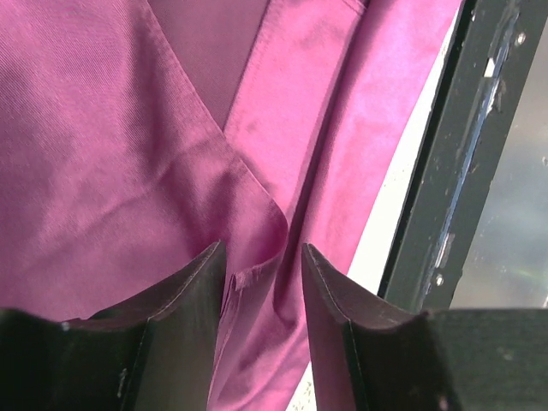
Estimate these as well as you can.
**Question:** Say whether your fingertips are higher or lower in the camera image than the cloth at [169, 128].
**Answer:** Lower

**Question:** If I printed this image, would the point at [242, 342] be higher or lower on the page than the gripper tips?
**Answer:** Lower

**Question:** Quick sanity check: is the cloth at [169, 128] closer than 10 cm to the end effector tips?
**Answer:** Yes

